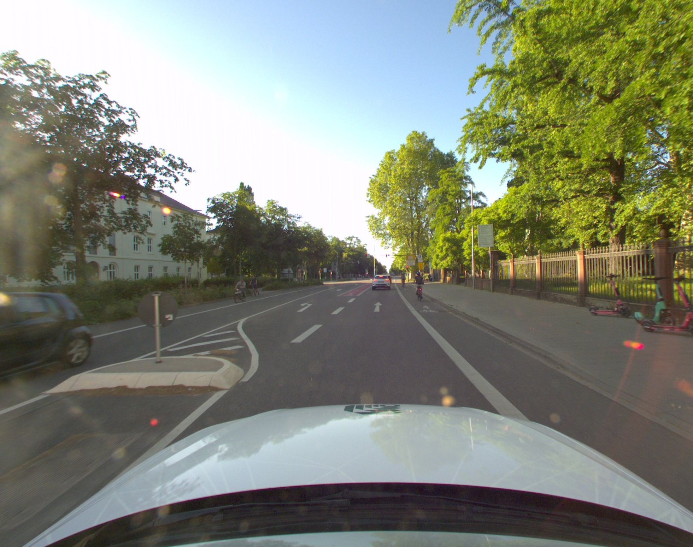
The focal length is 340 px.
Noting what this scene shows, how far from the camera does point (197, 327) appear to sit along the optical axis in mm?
11151

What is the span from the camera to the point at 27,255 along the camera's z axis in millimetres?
21047

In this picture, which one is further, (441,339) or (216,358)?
(441,339)

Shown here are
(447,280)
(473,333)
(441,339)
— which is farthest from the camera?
(447,280)

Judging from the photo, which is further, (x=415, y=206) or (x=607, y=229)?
(x=415, y=206)

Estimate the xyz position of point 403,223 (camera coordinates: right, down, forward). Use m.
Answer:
(10.32, -8.97, 60.93)

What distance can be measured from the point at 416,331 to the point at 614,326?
4772mm

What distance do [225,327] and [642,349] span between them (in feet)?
33.6

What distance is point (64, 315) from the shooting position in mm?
6411

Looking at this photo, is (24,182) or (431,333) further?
(24,182)

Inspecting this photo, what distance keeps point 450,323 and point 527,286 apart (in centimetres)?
968

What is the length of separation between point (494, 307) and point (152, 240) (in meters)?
51.9

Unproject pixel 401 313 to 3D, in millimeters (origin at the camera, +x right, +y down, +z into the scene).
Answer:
(2301, 1607, 13818)

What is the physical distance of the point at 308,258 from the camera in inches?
2649

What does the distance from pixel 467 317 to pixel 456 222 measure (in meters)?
39.3

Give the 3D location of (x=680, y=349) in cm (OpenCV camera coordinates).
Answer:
(584, 131, 561)

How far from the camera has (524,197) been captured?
16.5 meters

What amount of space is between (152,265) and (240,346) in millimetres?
51188

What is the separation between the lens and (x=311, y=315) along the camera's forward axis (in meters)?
13.6

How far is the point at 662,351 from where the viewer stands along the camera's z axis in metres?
5.61

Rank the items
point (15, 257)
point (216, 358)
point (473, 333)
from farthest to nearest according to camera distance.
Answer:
point (15, 257), point (473, 333), point (216, 358)

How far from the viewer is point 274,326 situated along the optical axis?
1065cm

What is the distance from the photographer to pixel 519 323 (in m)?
9.49
